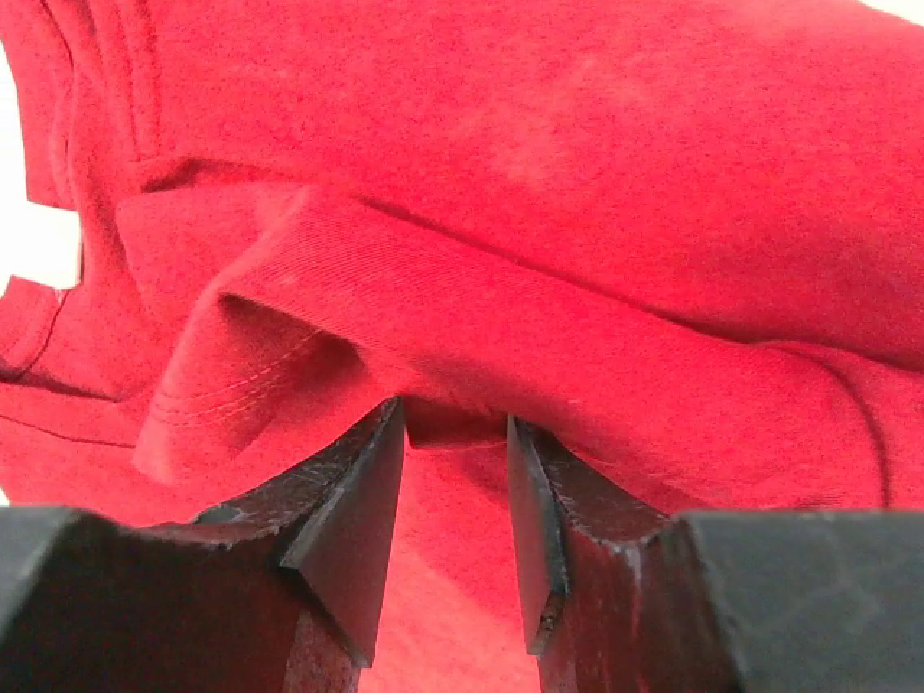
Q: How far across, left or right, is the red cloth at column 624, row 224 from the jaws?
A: For the red cloth: 3.8 cm right.
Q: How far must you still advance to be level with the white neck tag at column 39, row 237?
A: Around 5.6 cm forward.
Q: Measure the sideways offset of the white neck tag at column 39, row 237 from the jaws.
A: Approximately 13.1 cm left.
